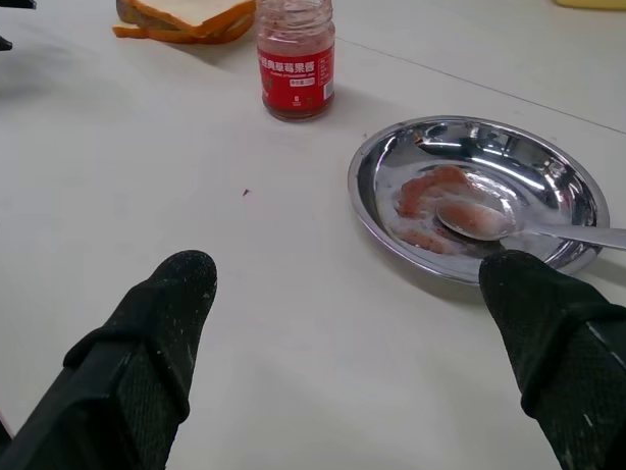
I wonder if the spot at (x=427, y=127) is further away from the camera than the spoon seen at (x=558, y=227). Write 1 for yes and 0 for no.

1

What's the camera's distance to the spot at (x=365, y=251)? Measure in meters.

Looks like 0.229 meters.

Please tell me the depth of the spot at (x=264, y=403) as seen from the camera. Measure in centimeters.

Maybe 16.8 centimeters.

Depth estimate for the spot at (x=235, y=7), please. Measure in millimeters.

It's roughly 383 millimeters from the lens.

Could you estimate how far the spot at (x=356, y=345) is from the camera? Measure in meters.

It's about 0.192 meters away.

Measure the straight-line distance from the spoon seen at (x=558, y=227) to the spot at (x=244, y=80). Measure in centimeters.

Straight line: 27.0 centimeters.

